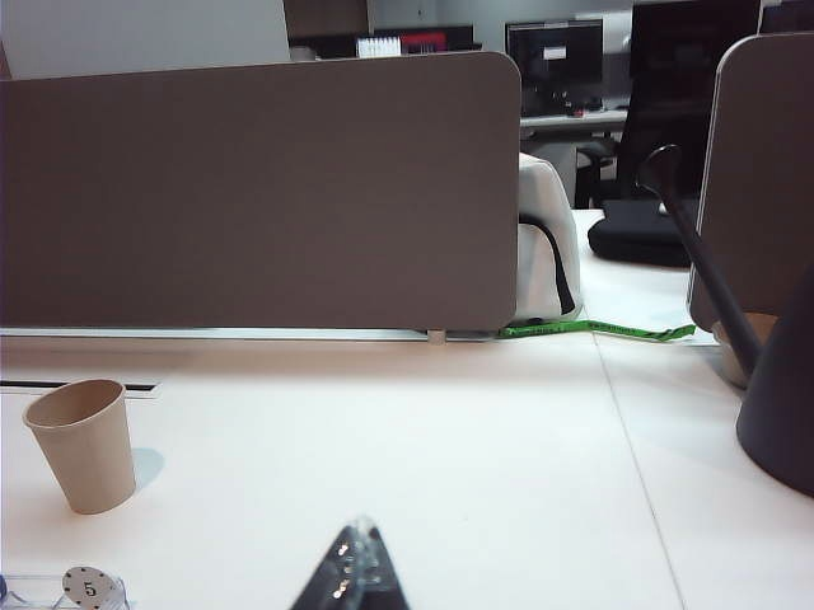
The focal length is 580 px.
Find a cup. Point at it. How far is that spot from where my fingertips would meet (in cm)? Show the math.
Where the fingertips would meet: pixel (360, 528), depth ≈ 9.6 cm
Cup: pixel (82, 444), depth ≈ 45.0 cm
Ahead = object depth - fingertip depth = 45.0 - 9.6 = 35.4 cm
Right of the fingertips ≈ -24.8 cm
Down from the fingertips ≈ 7.2 cm
Total distance = √(ahead² + right² + down²) = √(35.4² + (-24.8)² + 7.2²) = 43.8 cm
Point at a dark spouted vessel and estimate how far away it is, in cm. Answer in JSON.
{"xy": [777, 406], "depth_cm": 46.9}
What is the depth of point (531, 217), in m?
0.737
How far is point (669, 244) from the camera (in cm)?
94.8
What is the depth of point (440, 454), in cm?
52.8
